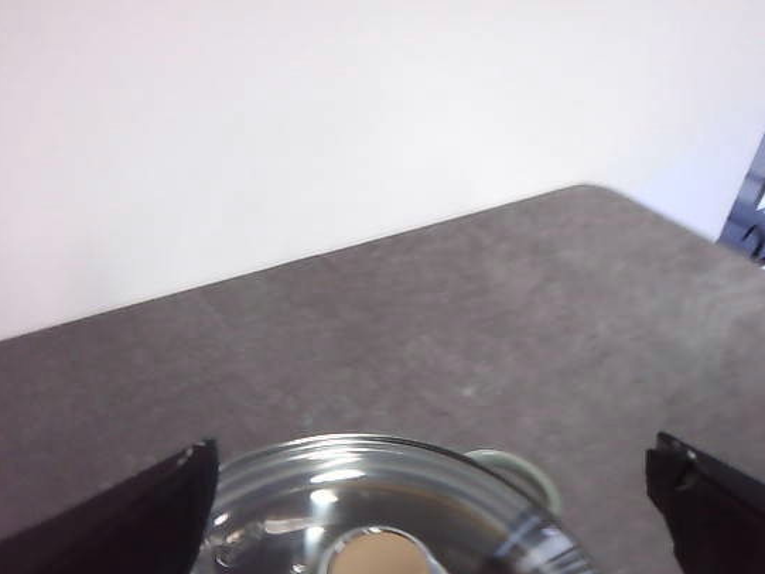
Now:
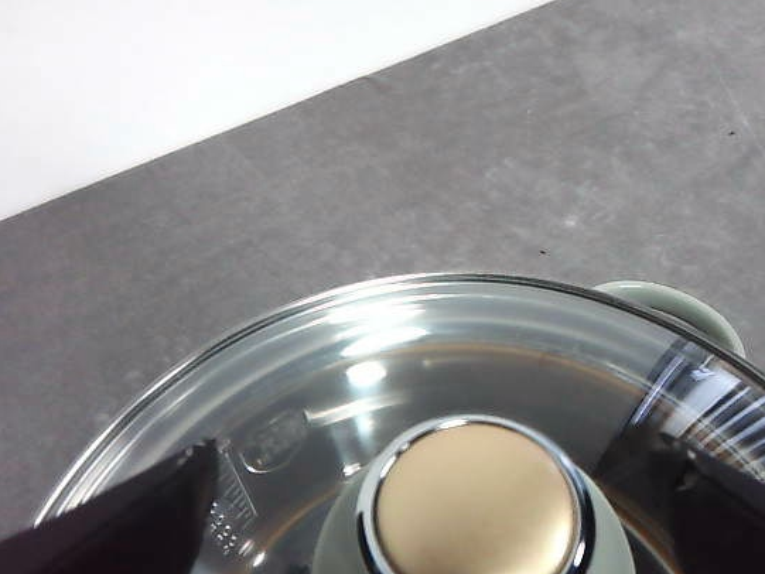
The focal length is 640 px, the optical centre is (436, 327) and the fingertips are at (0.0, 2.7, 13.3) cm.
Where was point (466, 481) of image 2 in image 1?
[378, 561]
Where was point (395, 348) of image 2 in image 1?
[337, 483]
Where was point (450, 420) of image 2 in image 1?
[372, 528]
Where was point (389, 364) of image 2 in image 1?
[332, 493]
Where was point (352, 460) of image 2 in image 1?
[298, 561]
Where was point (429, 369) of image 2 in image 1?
[359, 499]
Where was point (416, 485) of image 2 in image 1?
[352, 561]
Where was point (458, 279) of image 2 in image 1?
[381, 440]
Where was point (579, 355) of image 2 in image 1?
[454, 498]
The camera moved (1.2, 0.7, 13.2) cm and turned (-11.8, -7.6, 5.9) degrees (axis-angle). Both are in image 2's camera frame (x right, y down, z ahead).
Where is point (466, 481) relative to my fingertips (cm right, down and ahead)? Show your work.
Match in image 1: (378, 561)
Lens distortion: small
Without the rotation = (378, 561) rotated by (11.8, 7.6, -5.9) degrees = (481, 420)
Parallax in y = 420 - 481 = -61 px
Pixels from centre = 420 - 327 = 93 px
Depth = (focal length * move down - pixels from centre * move ahead) / parallax = (640 * 0.7 - 93 * 13.2) / (-61) = (448 - 1227.6) / (-61) = -779.6 / (-61) = 12.8 cm
Right of the camera = (x - centre x) * depth / focal length = (466 - 436) * 12.8 / 640 = 0.6 cm
Down from the camera = (y - centre y) * depth / focal length = (481 - 327) * 12.8 / 640 = 3.1 cm
From the fingertips = (right, down, depth) - fingertips = (0.6, 3.1, 12.8) - (0.0, 2.7, 13.3) = (0.6, 0.4, -0.5) cm
Between the fingers? yes
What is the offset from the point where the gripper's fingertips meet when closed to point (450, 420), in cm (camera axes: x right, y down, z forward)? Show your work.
Match in image 1: (372, 528)
Lens distortion: small
Without the rotation = (372, 528) rotated by (11.8, 7.6, -5.9) degrees = (472, 391)
Parallax in y = 391 - 420 = -29 px
Pixels from centre = 391 - 327 = 64 px
Depth = (focal length * move down - pixels from centre * move ahead) / parallax = (640 * 0.7 - 64 * 13.2) / (-29) = (448 - 844.8) / (-29) = -396.8 / (-29) = 13.7 cm
Right of the camera = (x - centre x) * depth / focal length = (450 - 436) * 13.7 / 640 = 0.3 cm
Down from the camera = (y - centre y) * depth / focal length = (420 - 327) * 13.7 / 640 = 2.0 cm
From the fingertips = (right, down, depth) - fingertips = (0.3, 2.0, 13.7) - (0.0, 2.7, 13.3) = (0.3, -0.7, 0.4) cm
Between the fingers? maybe
